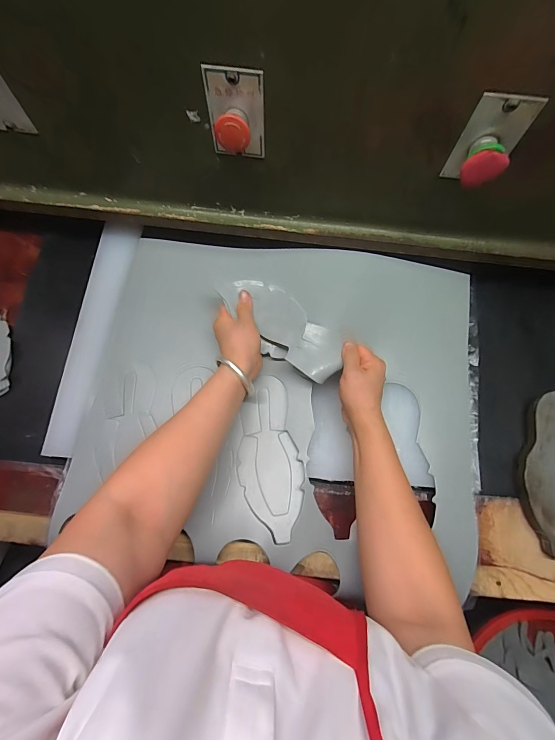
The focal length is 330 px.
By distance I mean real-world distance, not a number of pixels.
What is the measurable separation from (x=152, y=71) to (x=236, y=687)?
0.510 metres

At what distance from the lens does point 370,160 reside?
0.387m

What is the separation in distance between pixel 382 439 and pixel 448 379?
0.627ft

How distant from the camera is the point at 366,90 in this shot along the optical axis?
0.322 metres

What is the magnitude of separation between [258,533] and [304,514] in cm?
6.0

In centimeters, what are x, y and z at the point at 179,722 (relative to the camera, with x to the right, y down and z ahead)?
(-4.7, 16.9, 15.9)

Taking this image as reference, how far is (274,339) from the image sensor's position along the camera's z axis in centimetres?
45.4

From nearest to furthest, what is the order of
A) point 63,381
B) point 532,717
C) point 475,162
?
point 532,717, point 475,162, point 63,381

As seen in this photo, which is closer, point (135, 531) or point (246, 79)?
point (135, 531)

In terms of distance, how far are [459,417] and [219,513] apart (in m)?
0.355

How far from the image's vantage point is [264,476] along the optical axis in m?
0.432

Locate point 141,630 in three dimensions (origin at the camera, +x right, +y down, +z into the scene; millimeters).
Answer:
(-79, 152, 193)

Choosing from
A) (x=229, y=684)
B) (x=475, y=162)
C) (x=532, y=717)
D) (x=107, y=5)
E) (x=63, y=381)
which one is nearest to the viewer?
(x=229, y=684)

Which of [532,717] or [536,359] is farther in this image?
[536,359]

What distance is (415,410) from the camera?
470 mm

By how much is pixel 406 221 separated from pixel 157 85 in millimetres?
346

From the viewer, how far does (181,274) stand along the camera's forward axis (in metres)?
0.520

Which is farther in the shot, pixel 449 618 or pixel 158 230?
pixel 158 230

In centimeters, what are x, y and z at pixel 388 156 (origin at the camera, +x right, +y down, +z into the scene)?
(12.7, -24.5, 38.2)

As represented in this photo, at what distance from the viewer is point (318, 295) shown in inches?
22.24

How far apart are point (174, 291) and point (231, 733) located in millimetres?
482

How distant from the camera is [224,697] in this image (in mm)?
186

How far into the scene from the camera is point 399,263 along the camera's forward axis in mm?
554
